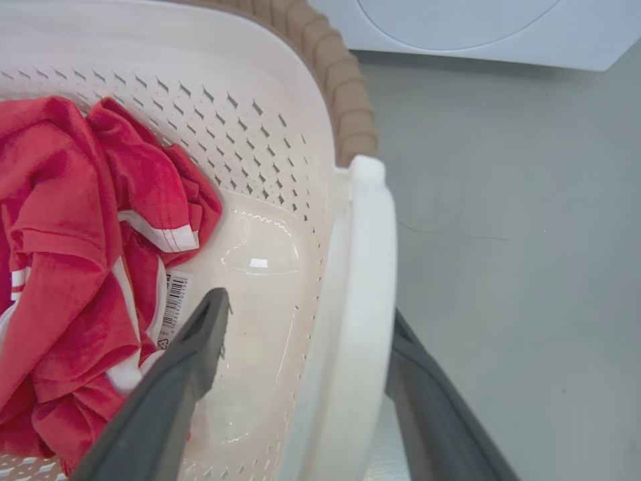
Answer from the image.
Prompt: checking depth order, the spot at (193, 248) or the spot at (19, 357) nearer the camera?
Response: Depth-wise, of the spot at (193, 248) and the spot at (19, 357), the nearer is the spot at (19, 357).

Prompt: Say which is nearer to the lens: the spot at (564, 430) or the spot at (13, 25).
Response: Between the spot at (13, 25) and the spot at (564, 430), the nearer to the camera turns out to be the spot at (13, 25).

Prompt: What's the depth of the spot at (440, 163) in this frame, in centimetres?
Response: Along the camera's viewing axis, the spot at (440, 163) is 23.1 cm out.

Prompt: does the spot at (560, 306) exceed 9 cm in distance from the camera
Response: Yes.

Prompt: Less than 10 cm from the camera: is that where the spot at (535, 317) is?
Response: No.

